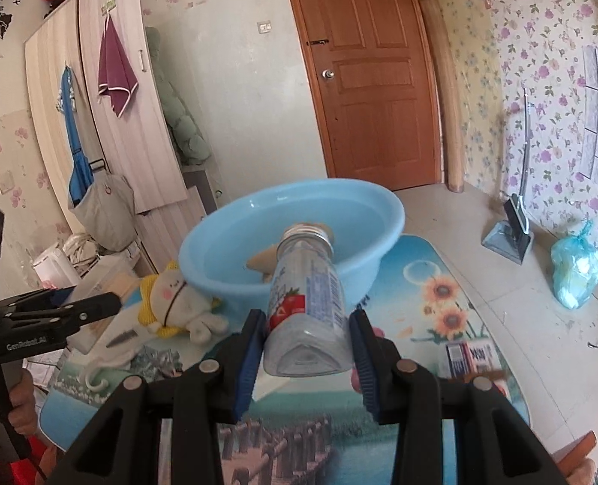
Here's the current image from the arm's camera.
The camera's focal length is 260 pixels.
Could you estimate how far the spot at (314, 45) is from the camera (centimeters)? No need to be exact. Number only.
128
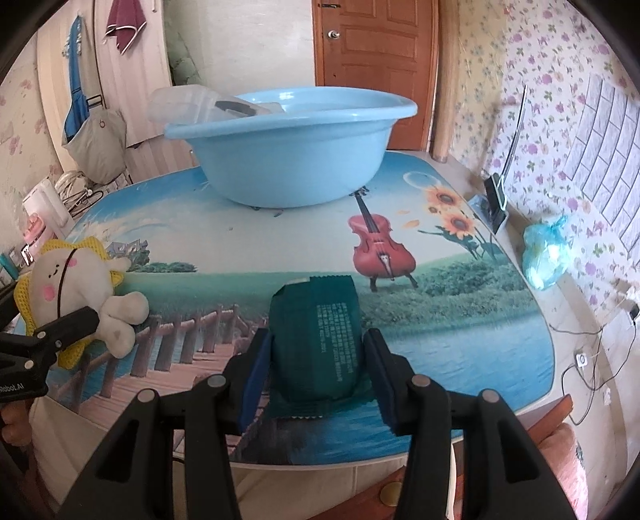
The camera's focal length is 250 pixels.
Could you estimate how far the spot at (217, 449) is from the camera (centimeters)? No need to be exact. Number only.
5
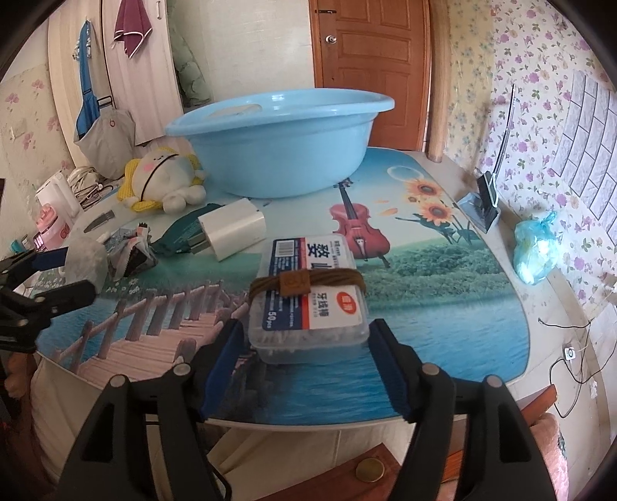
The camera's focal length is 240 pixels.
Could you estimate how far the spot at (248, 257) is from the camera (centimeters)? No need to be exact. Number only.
17
